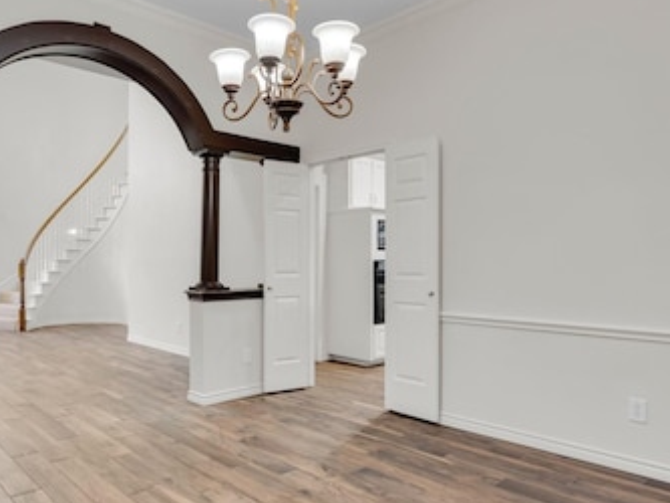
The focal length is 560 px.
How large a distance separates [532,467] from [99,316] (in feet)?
26.5

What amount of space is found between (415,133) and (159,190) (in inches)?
158

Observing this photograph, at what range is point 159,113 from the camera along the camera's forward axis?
23.5ft

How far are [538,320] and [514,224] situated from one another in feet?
2.14

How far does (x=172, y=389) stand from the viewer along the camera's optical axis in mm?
4920

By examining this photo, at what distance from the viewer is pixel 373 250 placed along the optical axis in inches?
252

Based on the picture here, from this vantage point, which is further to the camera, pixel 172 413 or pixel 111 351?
pixel 111 351

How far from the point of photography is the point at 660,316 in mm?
3420

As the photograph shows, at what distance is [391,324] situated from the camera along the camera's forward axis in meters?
4.54

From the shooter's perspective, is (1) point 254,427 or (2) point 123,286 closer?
(1) point 254,427

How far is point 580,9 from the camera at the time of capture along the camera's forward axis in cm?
376

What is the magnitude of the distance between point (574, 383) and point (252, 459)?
2.03m

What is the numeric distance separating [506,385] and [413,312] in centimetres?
82

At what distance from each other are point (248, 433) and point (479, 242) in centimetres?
208

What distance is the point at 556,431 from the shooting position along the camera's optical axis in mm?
3747

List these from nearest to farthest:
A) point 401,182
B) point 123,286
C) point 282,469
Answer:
point 282,469
point 401,182
point 123,286

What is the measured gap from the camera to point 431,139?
4.31m

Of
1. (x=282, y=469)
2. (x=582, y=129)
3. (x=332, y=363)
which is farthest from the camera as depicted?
(x=332, y=363)

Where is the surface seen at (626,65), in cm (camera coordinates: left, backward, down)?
(-164, -358, -106)

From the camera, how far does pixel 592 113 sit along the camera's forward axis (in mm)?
3685

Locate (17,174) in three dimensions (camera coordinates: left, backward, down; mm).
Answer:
(5667, -9313, -1377)

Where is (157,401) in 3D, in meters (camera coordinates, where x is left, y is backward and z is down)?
(1.49, -4.48, 1.25)

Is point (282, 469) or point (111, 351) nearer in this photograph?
point (282, 469)
